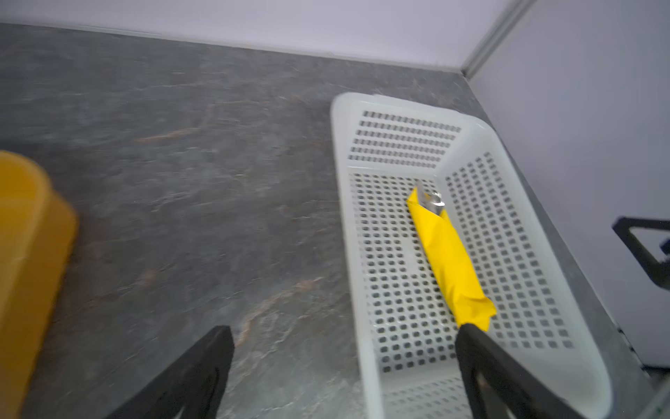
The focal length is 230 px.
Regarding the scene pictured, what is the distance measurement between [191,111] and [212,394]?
0.365 meters

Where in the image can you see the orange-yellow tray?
(29, 236)

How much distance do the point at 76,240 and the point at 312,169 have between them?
0.898ft

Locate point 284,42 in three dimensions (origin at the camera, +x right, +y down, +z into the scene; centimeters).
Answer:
(-10.7, -29.9, 46.2)

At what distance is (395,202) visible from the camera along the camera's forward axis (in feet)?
1.245

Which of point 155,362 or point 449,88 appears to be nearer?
point 155,362

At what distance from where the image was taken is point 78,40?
1.114 feet

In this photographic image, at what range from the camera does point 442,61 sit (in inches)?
24.78

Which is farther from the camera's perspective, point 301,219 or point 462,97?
point 462,97

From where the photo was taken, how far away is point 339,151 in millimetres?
255

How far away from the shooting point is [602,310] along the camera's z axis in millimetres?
415

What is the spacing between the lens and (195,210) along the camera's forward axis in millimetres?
287

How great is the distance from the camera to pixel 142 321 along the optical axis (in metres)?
0.229

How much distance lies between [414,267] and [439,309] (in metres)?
0.061

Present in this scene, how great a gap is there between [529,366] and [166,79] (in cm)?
61.2

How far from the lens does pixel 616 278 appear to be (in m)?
0.463

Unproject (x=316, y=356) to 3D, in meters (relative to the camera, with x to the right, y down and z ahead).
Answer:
(-0.025, 0.155, 0.260)

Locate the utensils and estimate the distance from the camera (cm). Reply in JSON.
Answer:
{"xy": [431, 201], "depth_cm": 39.8}

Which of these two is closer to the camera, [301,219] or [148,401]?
[148,401]
